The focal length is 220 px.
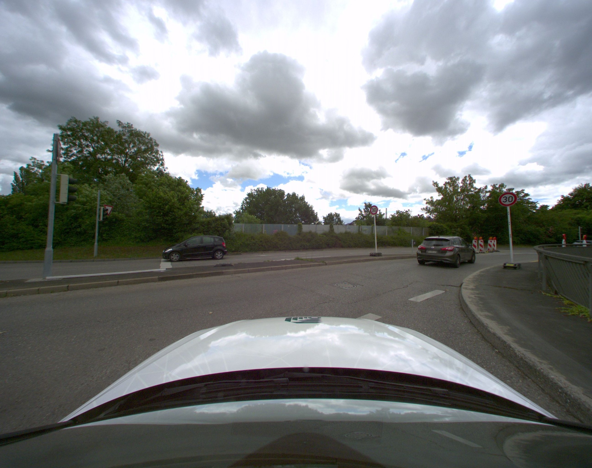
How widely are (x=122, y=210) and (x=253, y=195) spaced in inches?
1668

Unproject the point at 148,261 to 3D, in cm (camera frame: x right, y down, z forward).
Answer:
(-978, 183, 1431)

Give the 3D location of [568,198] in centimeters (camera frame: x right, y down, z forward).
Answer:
(4893, -622, 4043)

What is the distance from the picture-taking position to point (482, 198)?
106ft

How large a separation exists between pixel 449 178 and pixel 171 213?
37.8 m

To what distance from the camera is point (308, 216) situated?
4480 cm

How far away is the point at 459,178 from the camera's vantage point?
34.5 meters

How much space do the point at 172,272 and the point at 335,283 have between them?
5.76 metres

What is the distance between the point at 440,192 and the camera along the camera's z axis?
34614 millimetres

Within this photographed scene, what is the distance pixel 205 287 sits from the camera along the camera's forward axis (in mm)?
6382

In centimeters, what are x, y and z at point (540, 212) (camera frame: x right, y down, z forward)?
(4090, -336, 3762)

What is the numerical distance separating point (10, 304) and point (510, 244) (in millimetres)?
46218

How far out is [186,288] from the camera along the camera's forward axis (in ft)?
20.6

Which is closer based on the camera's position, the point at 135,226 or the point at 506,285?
the point at 506,285

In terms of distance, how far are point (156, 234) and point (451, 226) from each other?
35768 millimetres

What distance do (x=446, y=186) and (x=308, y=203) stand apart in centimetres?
2815

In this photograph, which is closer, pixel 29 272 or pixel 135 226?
pixel 29 272

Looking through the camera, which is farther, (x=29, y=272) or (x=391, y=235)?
(x=391, y=235)

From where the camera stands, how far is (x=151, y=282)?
6.92 meters

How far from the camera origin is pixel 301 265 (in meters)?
10.2

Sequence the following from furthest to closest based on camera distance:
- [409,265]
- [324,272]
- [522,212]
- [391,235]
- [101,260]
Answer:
[522,212] > [391,235] > [101,260] > [409,265] > [324,272]

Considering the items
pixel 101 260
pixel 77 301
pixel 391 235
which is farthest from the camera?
pixel 391 235

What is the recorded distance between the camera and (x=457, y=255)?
10430 millimetres
